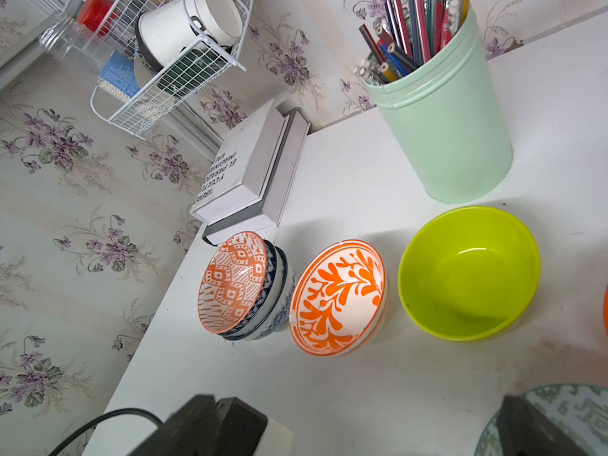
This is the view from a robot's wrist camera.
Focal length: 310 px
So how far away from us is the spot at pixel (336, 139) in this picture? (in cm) 58.3 cm
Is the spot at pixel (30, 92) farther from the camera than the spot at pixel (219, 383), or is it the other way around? the spot at pixel (30, 92)
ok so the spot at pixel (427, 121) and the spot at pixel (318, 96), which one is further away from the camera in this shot the spot at pixel (318, 96)
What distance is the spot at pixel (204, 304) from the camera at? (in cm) 41.0 cm
